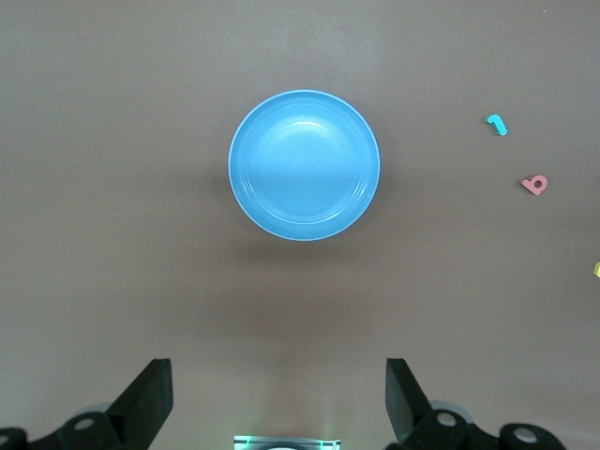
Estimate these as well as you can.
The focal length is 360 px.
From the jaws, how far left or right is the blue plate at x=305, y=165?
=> 0.5 inches right
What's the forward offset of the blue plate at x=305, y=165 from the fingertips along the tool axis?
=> About 13.4 inches
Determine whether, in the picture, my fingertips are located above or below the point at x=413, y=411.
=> Above
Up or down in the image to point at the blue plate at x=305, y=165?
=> Up
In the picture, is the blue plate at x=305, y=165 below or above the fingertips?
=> Above
